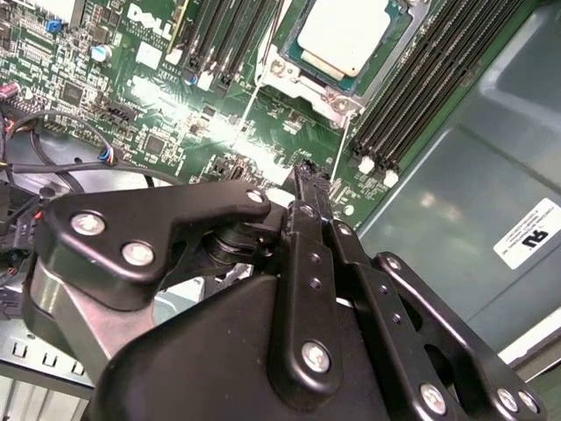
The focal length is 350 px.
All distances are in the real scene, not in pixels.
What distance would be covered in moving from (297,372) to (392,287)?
0.052m

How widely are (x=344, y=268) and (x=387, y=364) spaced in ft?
0.121

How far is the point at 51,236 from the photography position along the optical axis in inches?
2.53

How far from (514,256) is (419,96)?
119 mm

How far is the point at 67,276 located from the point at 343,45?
0.615ft

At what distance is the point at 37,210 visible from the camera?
19.6 centimetres

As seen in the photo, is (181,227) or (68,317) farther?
(181,227)

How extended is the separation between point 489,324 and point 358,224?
0.457 ft

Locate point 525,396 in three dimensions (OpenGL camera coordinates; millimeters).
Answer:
(62, -47, -87)

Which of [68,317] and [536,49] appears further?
[536,49]

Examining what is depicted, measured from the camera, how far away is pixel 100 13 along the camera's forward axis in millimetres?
197

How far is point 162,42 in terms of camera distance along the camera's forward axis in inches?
8.07

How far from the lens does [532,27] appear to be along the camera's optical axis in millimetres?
200

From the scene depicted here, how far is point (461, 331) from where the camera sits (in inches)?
3.97

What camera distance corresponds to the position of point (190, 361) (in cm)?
5.8

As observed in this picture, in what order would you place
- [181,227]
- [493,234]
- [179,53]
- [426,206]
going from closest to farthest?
[181,227] < [493,234] < [179,53] < [426,206]

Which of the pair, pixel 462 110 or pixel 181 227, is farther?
pixel 462 110

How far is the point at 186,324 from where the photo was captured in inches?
2.56

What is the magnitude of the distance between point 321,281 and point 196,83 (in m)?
0.162

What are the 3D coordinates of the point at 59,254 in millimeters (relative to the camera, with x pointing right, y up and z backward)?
(-41, -9, -65)

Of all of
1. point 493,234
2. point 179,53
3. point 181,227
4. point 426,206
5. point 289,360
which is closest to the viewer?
point 289,360

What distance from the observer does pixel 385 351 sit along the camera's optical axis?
0.076 m

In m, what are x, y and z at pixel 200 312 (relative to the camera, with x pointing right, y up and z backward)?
(-0.016, -0.021, -0.069)
